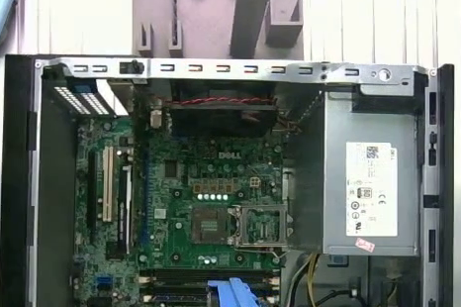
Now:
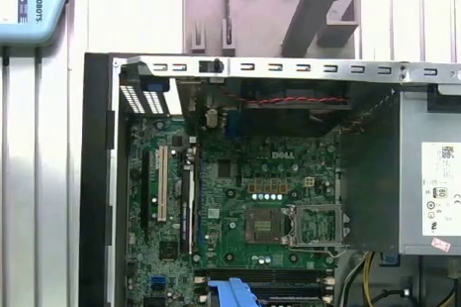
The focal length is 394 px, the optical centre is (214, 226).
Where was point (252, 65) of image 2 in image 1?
[172, 66]
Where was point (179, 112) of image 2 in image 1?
[125, 113]
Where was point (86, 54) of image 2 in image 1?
[7, 56]
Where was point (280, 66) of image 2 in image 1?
[200, 67]
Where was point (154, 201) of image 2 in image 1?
[100, 201]
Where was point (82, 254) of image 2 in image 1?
[3, 254]
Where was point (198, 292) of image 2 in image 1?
[142, 292]
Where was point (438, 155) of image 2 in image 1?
[363, 156]
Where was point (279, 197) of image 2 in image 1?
[225, 197]
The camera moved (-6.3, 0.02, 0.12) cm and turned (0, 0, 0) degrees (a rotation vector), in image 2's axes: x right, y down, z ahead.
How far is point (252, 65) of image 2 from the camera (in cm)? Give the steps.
Same point in image 1: (172, 66)
Lens distortion: small
Without the rotation = (172, 66) rotated by (0, 0, 0) degrees = (172, 66)
Disparity in x = 172 − 252 = -80 px
Pixels from centre = 172 − 214 = -42 px
Depth = (focal length × move right − pixels from centre × move ahead) / disparity = (394 × (-6.3) − (-42) × 0.12) / (-80) = (-2482.2 − (-5.04)) / (-80) = -2477.16 / (-80) = 31.0 cm
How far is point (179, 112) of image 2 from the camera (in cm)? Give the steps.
Same point in image 1: (125, 113)
Lens distortion: small
Without the rotation = (125, 113) rotated by (0, 0, 0) degrees = (125, 113)
Disparity in x = 125 − 179 = -54 px
Pixels from centre = 125 − 214 = -89 px
Depth = (focal length × move right − pixels from centre × move ahead) / disparity = (394 × (-6.3) − (-89) × 0.12) / (-54) = (-2482.2 − (-10.68)) / (-54) = -2471.52 / (-54) = 45.8 cm
